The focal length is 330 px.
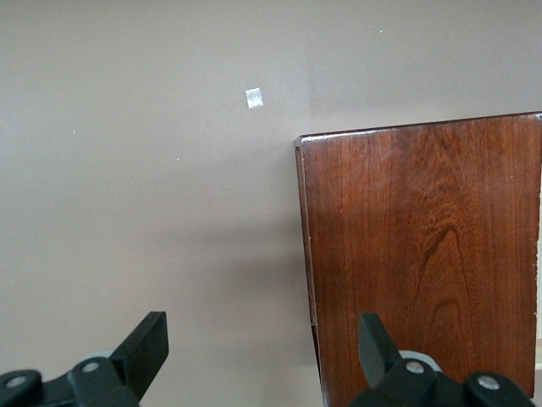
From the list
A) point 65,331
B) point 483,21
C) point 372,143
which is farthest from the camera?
point 65,331

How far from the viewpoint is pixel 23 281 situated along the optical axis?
0.61 metres

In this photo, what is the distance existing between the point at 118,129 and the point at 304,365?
54.6 cm

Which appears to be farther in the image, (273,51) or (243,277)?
(243,277)

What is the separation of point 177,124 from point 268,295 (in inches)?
13.49

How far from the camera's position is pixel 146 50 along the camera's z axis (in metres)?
0.54

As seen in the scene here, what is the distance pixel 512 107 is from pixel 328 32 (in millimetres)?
330

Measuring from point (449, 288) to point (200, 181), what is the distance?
0.41 m

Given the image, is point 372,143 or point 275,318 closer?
point 372,143

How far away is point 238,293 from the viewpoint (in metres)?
0.60

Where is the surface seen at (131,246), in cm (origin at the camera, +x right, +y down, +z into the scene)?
(-25.7, 7.1, 59.2)

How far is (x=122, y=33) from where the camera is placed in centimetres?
53.2

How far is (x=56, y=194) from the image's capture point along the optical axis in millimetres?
580

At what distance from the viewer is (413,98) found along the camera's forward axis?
541mm

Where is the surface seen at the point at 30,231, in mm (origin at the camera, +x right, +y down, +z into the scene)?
(-443, 43, 592)

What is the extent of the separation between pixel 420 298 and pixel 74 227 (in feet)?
1.88

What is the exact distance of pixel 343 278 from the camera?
0.38 meters

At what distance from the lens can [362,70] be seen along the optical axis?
535mm

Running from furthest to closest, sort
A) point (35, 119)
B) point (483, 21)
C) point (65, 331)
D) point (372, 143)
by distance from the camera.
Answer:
point (65, 331), point (35, 119), point (483, 21), point (372, 143)

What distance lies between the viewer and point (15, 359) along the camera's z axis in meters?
0.63

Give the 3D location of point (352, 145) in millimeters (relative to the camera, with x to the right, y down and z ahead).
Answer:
(84, -66, 350)

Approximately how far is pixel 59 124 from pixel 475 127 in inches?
24.51

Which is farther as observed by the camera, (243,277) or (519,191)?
(243,277)
